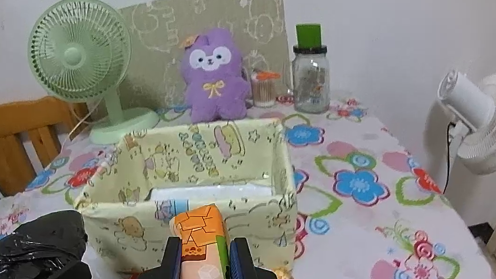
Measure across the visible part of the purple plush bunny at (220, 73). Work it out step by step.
True span ~ 12.4 cm
Opposite edges: (184, 79), (241, 71)
Span in the image = sqrt((241 - 184)**2 + (79 - 71)**2) = 58 px
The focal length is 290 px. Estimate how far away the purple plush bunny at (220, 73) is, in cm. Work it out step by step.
Distance = focal length * true span / span in the image = 290 * 12.4 / 58 = 62.0 cm
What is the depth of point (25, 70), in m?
0.702
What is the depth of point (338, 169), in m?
0.386
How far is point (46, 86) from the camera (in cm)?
50.7
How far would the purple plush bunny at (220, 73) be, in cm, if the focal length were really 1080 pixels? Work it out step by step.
Distance = focal length * true span / span in the image = 1080 * 12.4 / 58 = 230.9 cm
